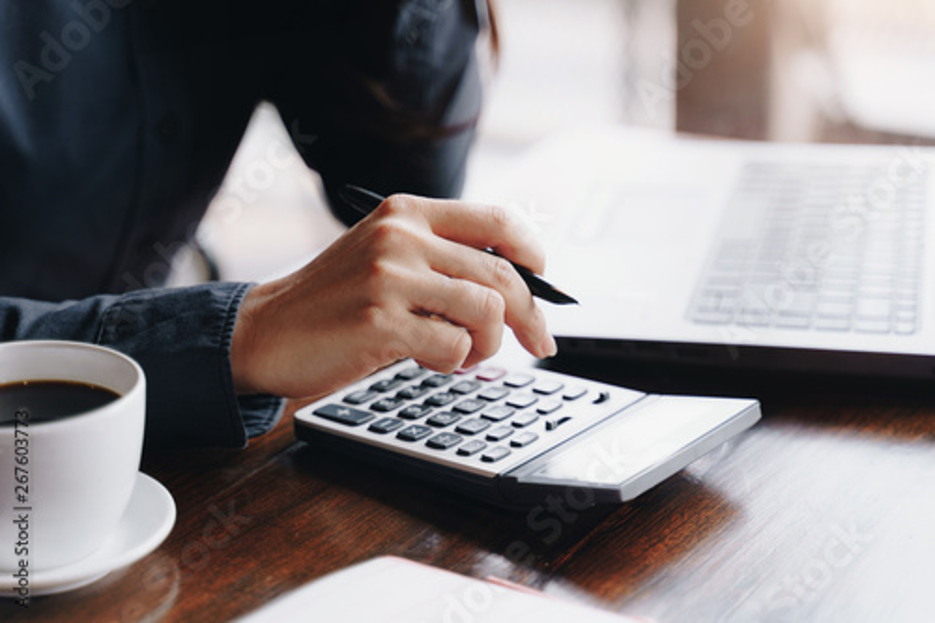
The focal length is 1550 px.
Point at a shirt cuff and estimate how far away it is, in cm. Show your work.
Pixel: (189, 365)
Opposite edges: (146, 290), (234, 446)
Size in the image = sqrt((234 - 146)^2 + (446 - 290)^2) = 179 px
Real size: about 7.2 cm
Depth = focal length * real size / size in the image = 1550 * 7.2 / 179 = 62.3 cm
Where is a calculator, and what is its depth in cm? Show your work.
Pixel: (520, 433)
Opposite edges: (296, 421), (745, 429)
Size in the image = sqrt((745 - 296)^2 + (429 - 421)^2) = 449 px
Real size: about 17.7 cm
Depth = focal length * real size / size in the image = 1550 * 17.7 / 449 = 61.1 cm
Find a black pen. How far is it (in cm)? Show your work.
Pixel: (526, 274)
Opposite edges: (341, 189), (576, 304)
Size in the image = sqrt((576 - 341)^2 + (304 - 189)^2) = 262 px
Real size: about 11.8 cm
Depth = focal length * real size / size in the image = 1550 * 11.8 / 262 = 69.8 cm
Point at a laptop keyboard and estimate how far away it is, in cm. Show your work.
Pixel: (819, 249)
Opposite edges: (702, 277), (924, 225)
Size in the image = sqrt((924 - 702)^2 + (277 - 225)^2) = 228 px
Real size: about 11.1 cm
Depth = focal length * real size / size in the image = 1550 * 11.1 / 228 = 75.5 cm
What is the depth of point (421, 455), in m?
0.595
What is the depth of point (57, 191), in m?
0.847
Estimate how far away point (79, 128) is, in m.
0.852
